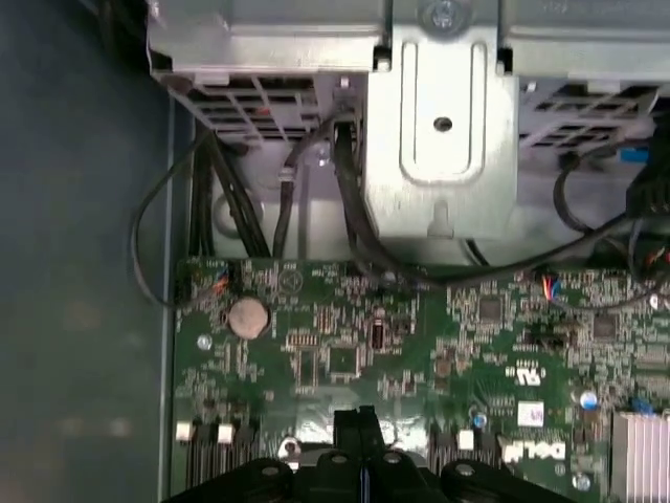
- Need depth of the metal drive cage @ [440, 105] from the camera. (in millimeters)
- around 131 mm
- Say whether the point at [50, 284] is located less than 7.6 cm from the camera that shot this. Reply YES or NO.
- NO
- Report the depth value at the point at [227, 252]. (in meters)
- around 0.233 m
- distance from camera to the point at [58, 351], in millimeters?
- around 130 mm
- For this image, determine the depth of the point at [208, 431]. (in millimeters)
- around 198 mm
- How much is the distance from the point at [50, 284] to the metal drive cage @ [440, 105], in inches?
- around 5.2 in
